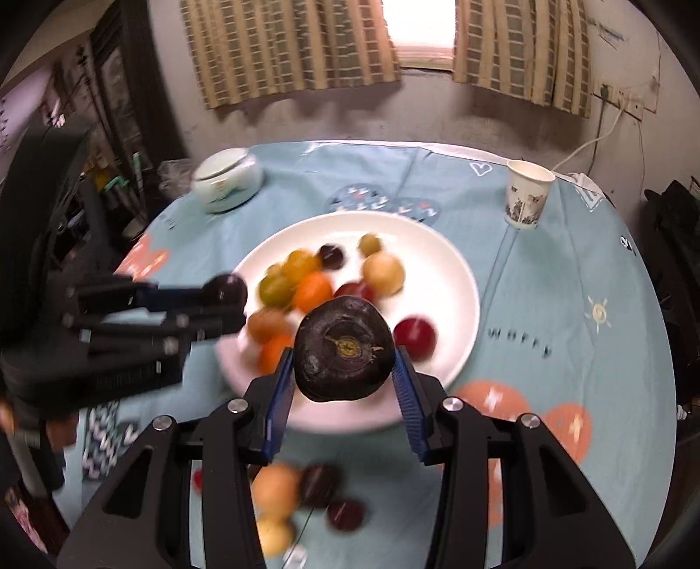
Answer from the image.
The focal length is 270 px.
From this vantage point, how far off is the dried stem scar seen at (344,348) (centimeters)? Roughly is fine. 11 centimeters
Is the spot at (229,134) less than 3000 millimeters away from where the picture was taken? yes
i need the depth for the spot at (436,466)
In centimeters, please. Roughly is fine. 16 centimeters
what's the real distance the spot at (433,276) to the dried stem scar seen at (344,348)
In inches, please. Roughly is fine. 7 inches
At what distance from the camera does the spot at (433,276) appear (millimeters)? 270 millimeters
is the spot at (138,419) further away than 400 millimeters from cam no
